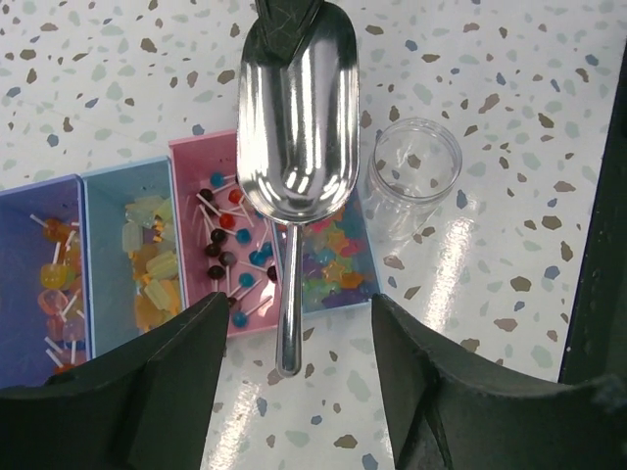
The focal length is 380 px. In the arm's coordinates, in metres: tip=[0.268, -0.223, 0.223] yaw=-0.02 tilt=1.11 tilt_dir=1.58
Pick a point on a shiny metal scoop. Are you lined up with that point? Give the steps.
Shiny metal scoop: at (299, 117)
Spot straight below the gripper: (323, 326)
Offset right in the picture ≈ -0.003 m
Offset up in the picture ≈ 0.094 m
Picture right, in the arm's axes = (cos(yaw), sin(yaw)) = (cos(-0.02), sin(-0.02)) = (1.000, -0.020)
Picture up, in the arm's axes = (-sin(yaw), cos(yaw)) = (0.020, 1.000)
Move = offset right × picture right + offset up × picture up = -0.003 × (1.000, -0.020) + 0.094 × (0.020, 1.000) = (-0.001, 0.094) m
New position = tip + move = (0.268, -0.223) + (-0.001, 0.094) = (0.267, -0.129) m
Distance to move = √((-0.001)² + 0.094²) = 0.094 m
Lined up (within 0.02 m)? 0.094 ≥ 0.02, so no
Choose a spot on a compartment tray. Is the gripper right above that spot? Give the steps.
Compartment tray: at (99, 180)
Spot straight below the gripper: (323, 326)
Offset right in the picture ≈ -0.185 m
Offset up in the picture ≈ 0.117 m
Picture right, in the arm's axes = (cos(yaw), sin(yaw)) = (cos(-0.02), sin(-0.02)) = (1.000, -0.020)
Picture up, in the arm's axes = (-sin(yaw), cos(yaw)) = (0.020, 1.000)
Move = offset right × picture right + offset up × picture up = -0.185 × (1.000, -0.020) + 0.117 × (0.020, 1.000) = (-0.183, 0.121) m
New position = tip + move = (0.268, -0.223) + (-0.183, 0.121) = (0.085, -0.102) m
Distance to move = √((-0.183)² + 0.121²) = 0.219 m
Lined up (within 0.02 m)? 0.219 ≥ 0.02, so no
